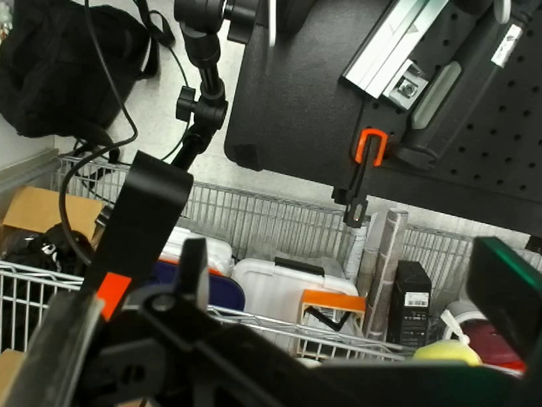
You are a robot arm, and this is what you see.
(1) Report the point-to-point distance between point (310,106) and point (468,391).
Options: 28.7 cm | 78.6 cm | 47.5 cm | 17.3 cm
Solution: 47.5 cm
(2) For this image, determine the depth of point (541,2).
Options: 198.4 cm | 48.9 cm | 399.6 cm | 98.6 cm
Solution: 48.9 cm
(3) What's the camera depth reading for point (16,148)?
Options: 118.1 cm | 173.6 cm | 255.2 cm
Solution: 118.1 cm
